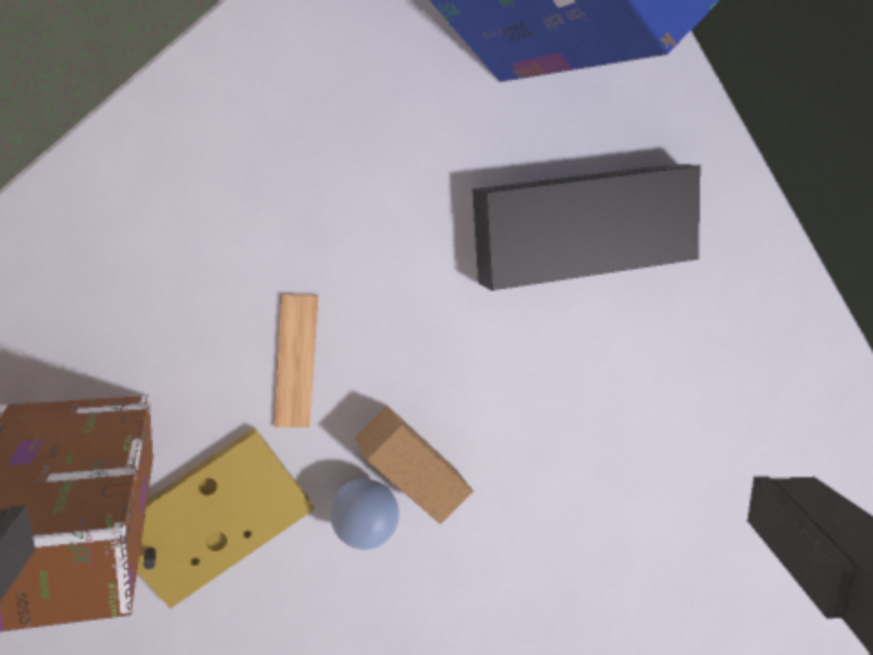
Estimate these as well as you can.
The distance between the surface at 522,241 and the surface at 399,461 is 14.9 centimetres.
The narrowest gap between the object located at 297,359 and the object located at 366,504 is 4.2 centimetres.
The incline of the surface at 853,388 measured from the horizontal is 0 degrees.
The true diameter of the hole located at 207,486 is 1.2 centimetres.
